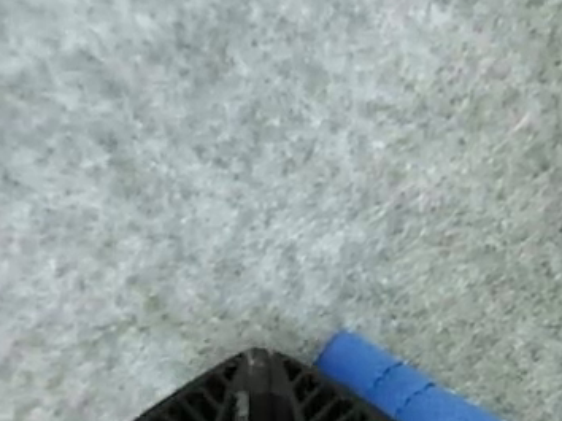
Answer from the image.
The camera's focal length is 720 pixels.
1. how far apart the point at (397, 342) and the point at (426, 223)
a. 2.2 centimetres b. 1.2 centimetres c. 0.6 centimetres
a
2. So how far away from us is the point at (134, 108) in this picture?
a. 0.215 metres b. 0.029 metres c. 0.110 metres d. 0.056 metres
c
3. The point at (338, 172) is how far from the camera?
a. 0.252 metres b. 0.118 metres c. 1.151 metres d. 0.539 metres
b
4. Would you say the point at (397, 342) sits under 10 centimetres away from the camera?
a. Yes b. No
b
